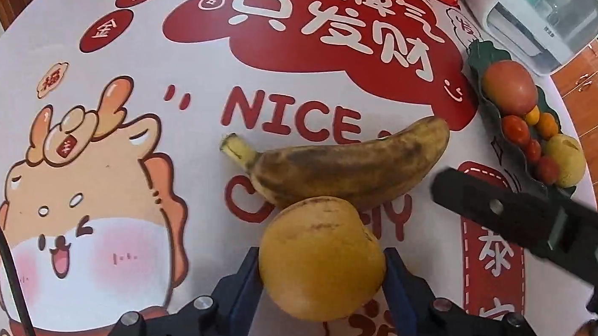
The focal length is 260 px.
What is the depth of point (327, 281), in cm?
8.6
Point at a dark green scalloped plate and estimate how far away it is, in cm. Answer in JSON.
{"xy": [482, 52], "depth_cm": 25.3}
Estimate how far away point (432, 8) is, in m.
0.302
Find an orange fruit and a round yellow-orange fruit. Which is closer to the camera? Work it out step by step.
Orange fruit: pixel (531, 118), depth ≈ 22.8 cm
Round yellow-orange fruit: pixel (321, 263), depth ≈ 8.6 cm
Depths: 8.6 < 22.8
Answer: round yellow-orange fruit
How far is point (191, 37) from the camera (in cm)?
16.3
